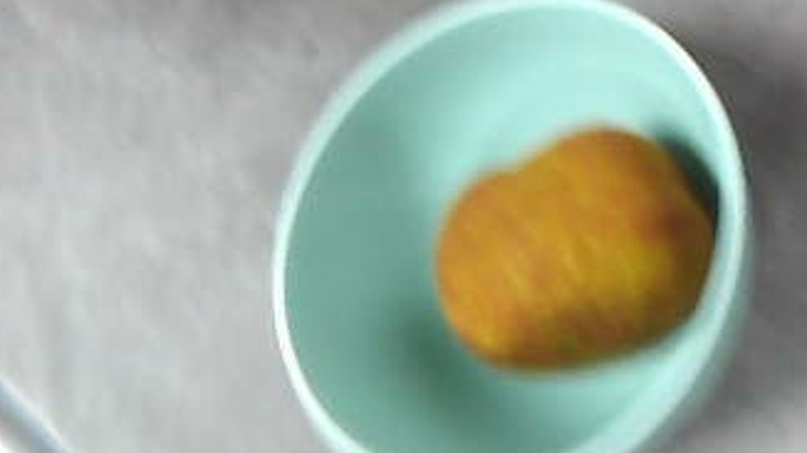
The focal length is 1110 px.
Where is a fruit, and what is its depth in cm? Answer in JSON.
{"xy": [578, 251], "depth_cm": 25.7}
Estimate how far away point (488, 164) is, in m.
0.31
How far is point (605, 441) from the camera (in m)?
0.24
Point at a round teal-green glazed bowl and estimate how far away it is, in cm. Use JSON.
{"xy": [501, 73], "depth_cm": 29.4}
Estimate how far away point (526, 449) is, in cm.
27.6
